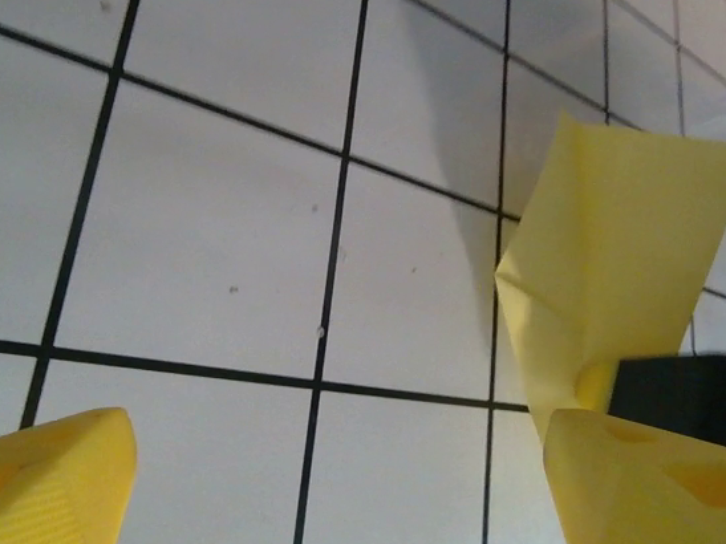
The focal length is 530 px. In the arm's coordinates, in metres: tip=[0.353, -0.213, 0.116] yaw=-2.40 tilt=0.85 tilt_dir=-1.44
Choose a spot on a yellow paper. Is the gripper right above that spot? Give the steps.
Yellow paper: at (605, 266)
Going straight down, the gripper lands at: (169, 395)
Gap right in the picture: about 0.202 m
Gap up in the picture: about 0.056 m
Picture right, in the arm's axes = (cos(yaw), sin(yaw)) = (cos(-2.40), sin(-2.40)) = (-0.737, -0.675)
Picture up, in the arm's axes = (-sin(yaw), cos(yaw)) = (0.675, -0.737)
Move = gap right * picture right + gap up * picture up = 0.202 * (-0.737, -0.675) + 0.056 * (0.675, -0.737) = (-0.111, -0.178) m
Target = tip + move = (0.353, -0.213) + (-0.111, -0.178) = (0.242, -0.391) m
Length of the move = sqrt((-0.111)^2 + (-0.178)^2) = 0.210 m
Lined up (within 0.02 m)? 0.210 >= 0.02, so no
